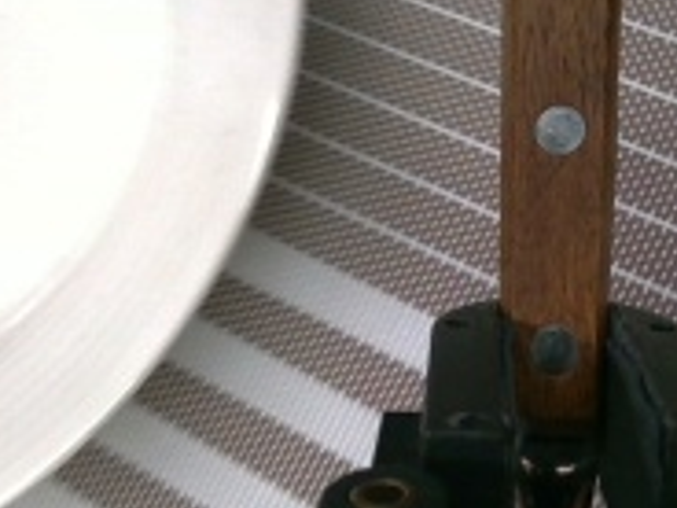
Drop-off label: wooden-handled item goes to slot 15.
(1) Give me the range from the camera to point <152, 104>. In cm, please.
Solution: Around 19.3 cm
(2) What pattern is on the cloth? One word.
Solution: Striped
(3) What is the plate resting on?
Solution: A woven cloth or placemat.
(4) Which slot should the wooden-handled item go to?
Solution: Slot 15.
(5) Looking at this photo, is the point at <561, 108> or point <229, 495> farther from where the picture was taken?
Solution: Point <229, 495>
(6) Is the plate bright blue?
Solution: No, it's white.
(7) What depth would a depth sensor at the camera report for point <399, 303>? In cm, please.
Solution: Around 16.9 cm
